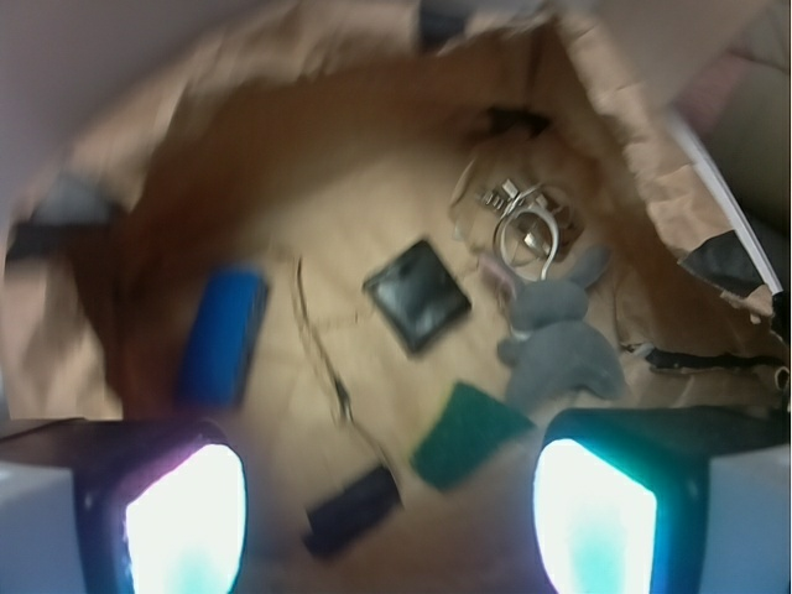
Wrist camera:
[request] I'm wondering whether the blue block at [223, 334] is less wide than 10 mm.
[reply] No
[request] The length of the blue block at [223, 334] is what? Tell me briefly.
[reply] I'd guess 76 mm.
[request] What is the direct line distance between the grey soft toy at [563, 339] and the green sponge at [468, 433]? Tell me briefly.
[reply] 64 mm or so.
